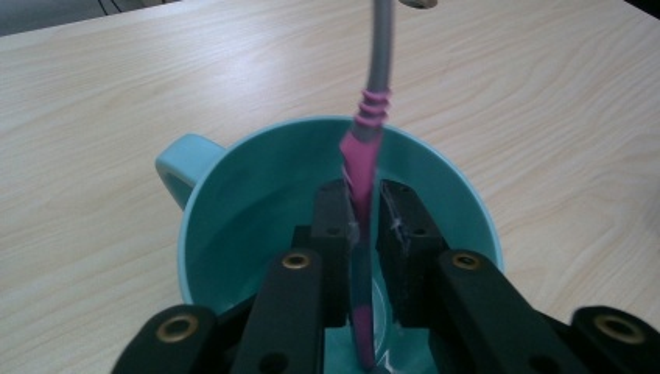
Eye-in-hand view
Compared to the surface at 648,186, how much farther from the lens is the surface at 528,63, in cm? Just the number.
7.2
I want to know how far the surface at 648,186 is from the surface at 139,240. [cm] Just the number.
35.2
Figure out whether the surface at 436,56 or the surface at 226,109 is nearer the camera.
surface at 226,109
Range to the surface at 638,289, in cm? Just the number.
20.5
